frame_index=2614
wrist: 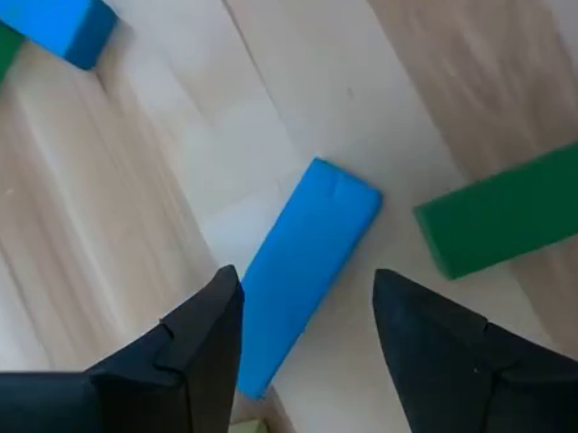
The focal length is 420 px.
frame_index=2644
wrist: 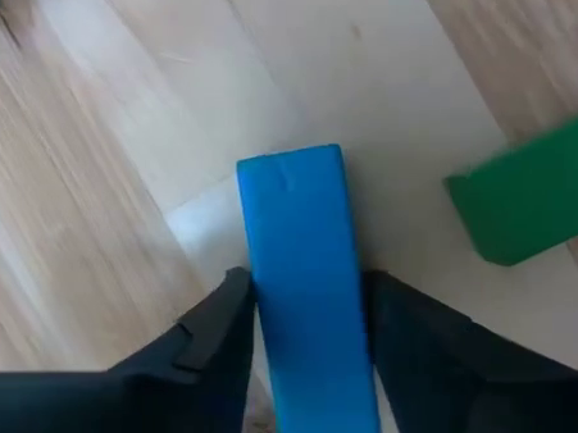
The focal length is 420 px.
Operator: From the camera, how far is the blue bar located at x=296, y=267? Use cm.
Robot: 9.1 cm
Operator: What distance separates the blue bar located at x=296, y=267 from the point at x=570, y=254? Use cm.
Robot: 6.7 cm
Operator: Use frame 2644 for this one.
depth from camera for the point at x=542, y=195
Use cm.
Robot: 8.9 cm
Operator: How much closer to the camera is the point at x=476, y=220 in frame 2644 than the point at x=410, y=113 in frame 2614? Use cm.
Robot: 4.1 cm
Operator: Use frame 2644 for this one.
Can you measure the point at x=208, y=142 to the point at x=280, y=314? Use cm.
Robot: 4.4 cm
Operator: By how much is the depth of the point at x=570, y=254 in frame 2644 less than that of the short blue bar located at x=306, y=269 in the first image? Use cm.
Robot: 3.1 cm
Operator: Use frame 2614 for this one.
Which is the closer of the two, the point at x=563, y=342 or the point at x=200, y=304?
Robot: the point at x=200, y=304
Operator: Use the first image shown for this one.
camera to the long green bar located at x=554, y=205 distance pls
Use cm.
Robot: 12.0 cm
